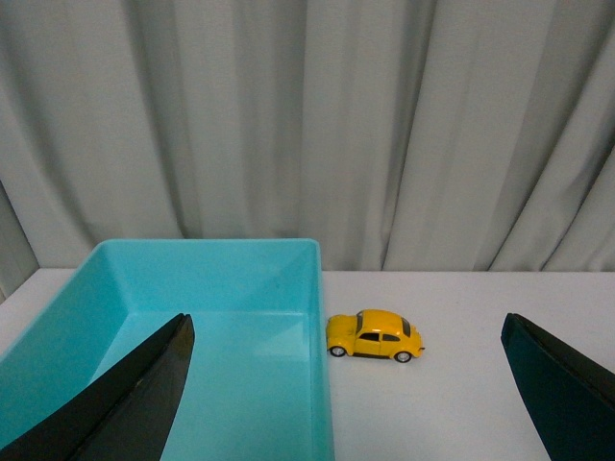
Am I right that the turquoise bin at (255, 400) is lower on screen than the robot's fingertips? Yes
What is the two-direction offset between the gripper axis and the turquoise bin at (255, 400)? 5.9 centimetres left; 25.3 centimetres down
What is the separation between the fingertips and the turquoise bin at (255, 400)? About 30.6 centimetres
